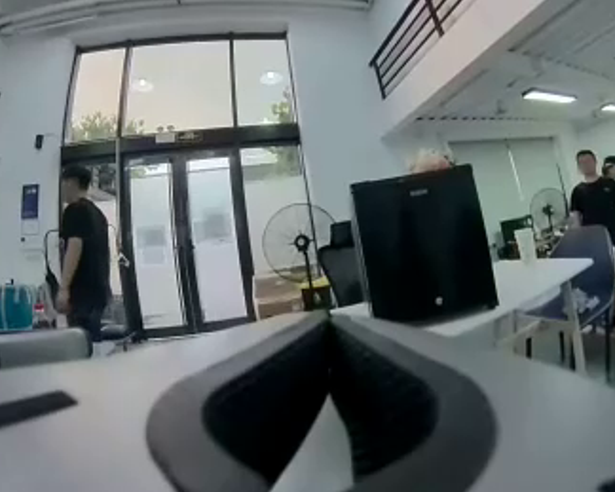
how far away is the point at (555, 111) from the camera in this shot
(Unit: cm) about 375.3 cm
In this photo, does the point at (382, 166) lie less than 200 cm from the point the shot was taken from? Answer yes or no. no
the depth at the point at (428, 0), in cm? about 226.6 cm
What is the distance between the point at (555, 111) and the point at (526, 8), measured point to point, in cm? about 397.2 cm
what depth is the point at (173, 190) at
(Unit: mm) about 3630 mm
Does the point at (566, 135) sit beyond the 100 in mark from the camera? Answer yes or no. yes
